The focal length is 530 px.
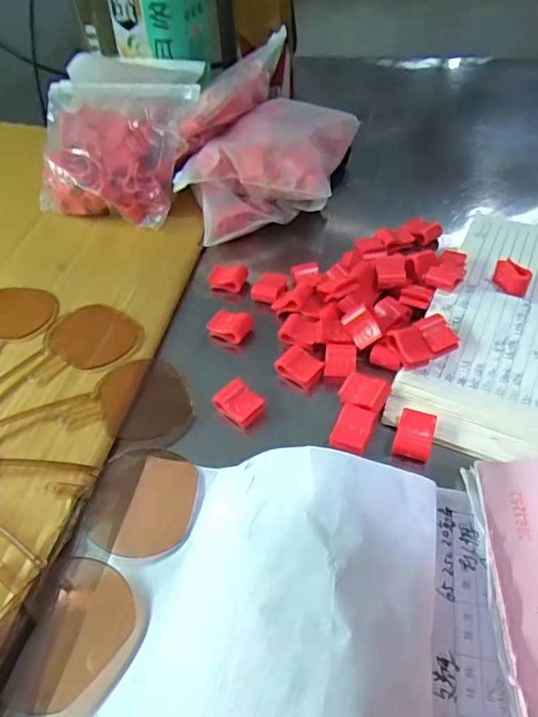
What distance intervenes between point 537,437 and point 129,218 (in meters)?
0.359

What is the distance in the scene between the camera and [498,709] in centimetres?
21.2

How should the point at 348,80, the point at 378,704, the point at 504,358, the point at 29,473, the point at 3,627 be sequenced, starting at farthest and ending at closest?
the point at 348,80, the point at 504,358, the point at 29,473, the point at 3,627, the point at 378,704

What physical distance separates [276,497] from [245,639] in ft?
0.217

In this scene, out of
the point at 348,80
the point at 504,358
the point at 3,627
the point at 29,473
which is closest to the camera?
the point at 3,627

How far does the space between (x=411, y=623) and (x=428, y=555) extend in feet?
0.116

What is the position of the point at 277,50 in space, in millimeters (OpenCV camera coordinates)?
(8, -279, 483)

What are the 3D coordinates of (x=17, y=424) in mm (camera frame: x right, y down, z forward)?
(-151, 40, 321)

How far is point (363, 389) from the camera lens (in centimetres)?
32.3

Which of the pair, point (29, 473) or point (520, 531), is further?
point (29, 473)

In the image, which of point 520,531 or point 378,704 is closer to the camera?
point 378,704

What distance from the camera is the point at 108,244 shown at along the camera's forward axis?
451 mm

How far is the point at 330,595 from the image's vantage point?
8.53 inches

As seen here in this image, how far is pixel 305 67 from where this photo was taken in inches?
30.43

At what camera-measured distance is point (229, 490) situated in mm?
284

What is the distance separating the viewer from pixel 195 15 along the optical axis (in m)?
0.508

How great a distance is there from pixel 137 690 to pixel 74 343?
8.72 inches

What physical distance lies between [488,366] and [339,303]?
105 mm

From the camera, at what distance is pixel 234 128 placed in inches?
18.58

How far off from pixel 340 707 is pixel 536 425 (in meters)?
0.192

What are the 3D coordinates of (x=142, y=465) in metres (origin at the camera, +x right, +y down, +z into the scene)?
(-0.073, 0.061, 0.305)

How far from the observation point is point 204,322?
0.394m

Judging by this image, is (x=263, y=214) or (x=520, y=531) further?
(x=263, y=214)
